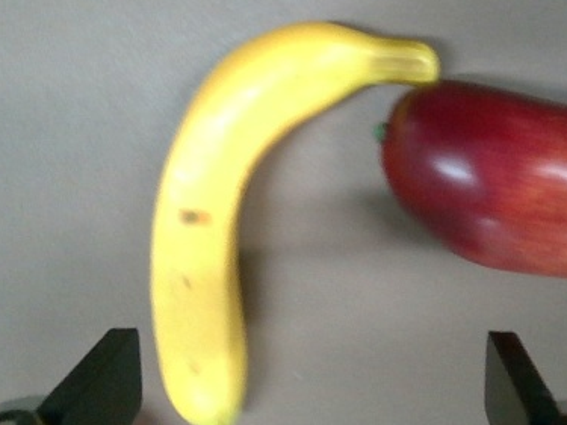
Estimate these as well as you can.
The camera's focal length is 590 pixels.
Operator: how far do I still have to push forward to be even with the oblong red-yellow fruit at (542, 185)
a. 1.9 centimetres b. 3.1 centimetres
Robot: b
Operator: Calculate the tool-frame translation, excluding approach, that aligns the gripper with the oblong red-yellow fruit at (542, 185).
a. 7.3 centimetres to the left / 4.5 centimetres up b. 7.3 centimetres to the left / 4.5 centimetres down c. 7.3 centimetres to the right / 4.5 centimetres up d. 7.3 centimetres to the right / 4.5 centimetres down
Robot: c
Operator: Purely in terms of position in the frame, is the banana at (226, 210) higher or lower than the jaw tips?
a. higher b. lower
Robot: a
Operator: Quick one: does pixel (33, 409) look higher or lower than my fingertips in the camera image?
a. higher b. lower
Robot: b
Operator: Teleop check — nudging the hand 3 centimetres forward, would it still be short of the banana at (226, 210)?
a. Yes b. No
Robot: a
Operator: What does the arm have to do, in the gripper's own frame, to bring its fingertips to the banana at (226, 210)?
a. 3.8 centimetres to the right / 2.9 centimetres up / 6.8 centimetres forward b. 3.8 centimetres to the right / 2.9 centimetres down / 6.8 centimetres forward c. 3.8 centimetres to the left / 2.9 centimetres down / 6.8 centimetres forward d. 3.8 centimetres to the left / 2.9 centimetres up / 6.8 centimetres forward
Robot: d
